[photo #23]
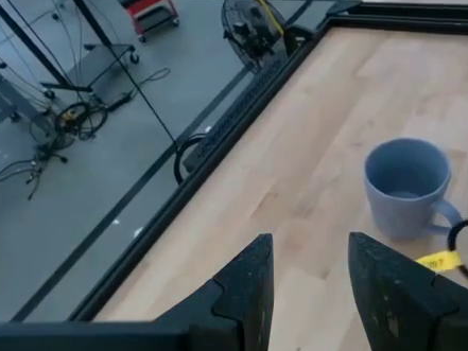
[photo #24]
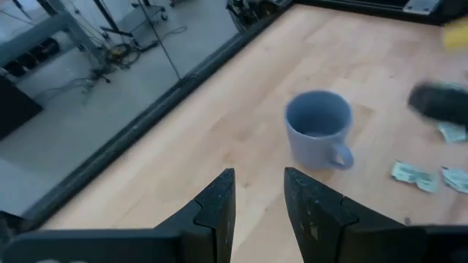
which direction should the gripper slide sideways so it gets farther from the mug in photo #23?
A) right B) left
B) left
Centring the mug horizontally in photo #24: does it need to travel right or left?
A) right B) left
B) left
